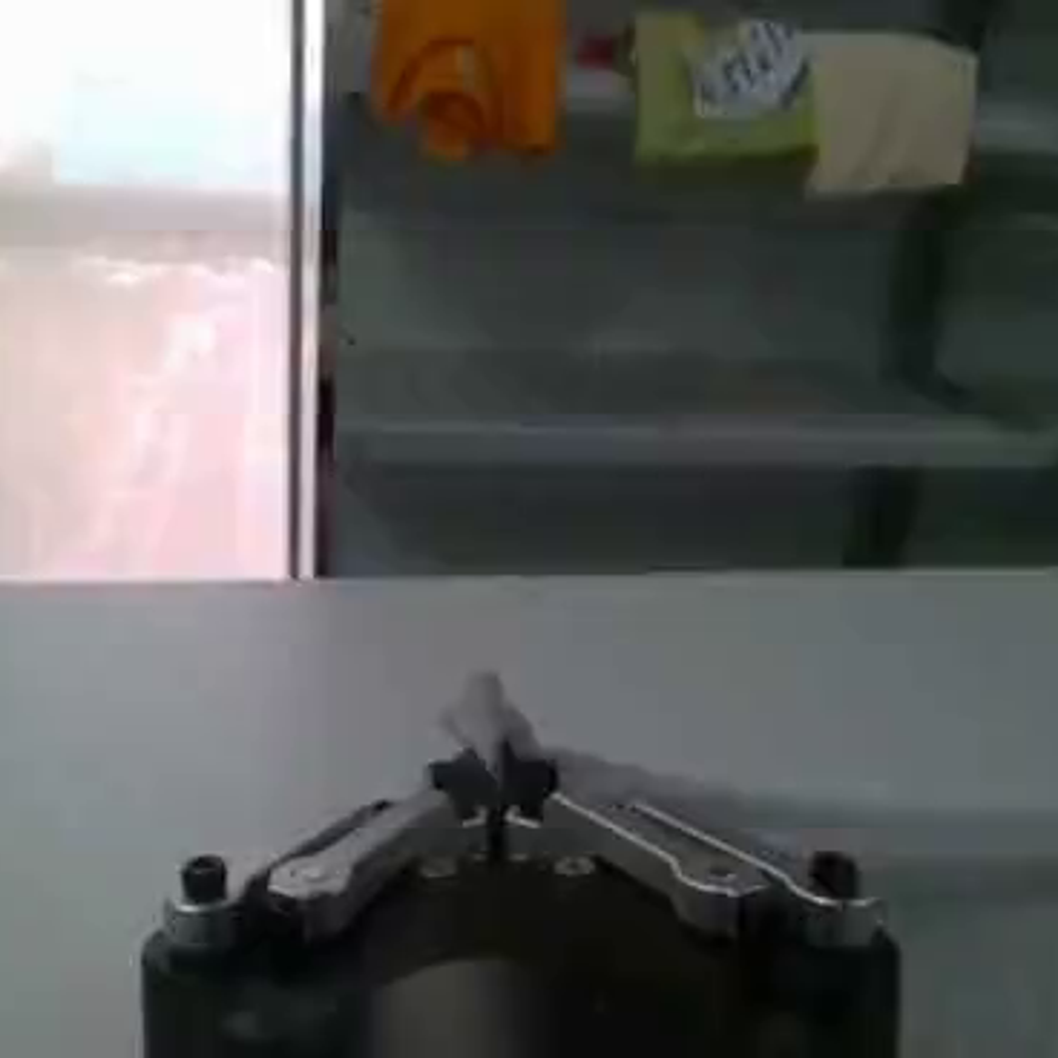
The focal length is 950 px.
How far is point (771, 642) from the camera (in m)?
0.455
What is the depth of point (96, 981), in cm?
24.6
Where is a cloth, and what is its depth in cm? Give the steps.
Position in the image: (470, 53)
Endpoints: (372, 80), (562, 80)
Size in pixels = 562 − 372 = 190 px
Actual size ≈ 18.3 cm
Depth = focal length × actual size ÷ size in pixels = 950 × 18.3 ÷ 190 = 91.5 cm
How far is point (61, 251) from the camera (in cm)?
144.8
